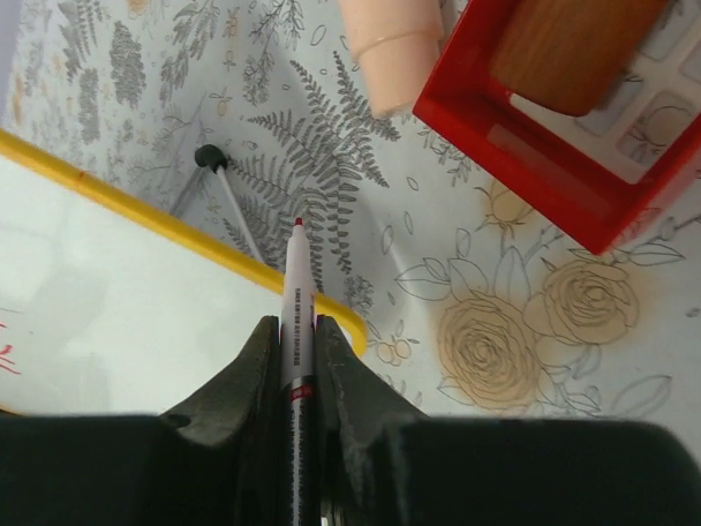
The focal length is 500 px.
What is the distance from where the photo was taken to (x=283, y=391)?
4.20 inches

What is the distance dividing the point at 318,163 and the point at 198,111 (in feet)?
0.351

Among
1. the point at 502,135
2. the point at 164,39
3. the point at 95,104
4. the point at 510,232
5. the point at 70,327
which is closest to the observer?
the point at 502,135

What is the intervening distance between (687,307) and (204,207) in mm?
248

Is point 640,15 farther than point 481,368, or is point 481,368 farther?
point 481,368

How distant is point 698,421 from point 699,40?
9.7 cm

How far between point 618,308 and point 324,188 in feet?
0.411

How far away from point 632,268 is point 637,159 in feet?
0.098

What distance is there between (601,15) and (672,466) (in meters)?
0.111

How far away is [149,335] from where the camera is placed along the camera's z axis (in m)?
0.232

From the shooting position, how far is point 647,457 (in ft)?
0.112

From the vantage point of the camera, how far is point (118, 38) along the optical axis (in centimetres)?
34.7

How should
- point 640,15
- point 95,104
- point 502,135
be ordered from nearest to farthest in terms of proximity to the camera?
point 640,15 → point 502,135 → point 95,104

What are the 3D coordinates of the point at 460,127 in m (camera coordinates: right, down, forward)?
(0.029, -0.036, 0.136)

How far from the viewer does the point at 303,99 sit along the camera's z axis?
0.225 metres

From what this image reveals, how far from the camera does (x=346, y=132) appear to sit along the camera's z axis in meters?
0.211

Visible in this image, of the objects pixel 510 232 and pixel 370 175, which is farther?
pixel 370 175

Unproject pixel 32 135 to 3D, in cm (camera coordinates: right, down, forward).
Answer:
(-37.4, -15.0, 55.0)

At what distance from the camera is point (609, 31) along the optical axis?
116 millimetres

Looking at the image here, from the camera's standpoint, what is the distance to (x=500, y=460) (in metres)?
0.033

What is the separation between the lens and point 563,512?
31 millimetres

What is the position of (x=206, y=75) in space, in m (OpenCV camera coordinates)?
(-0.082, -0.106, 0.276)

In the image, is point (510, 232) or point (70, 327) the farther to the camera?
point (70, 327)
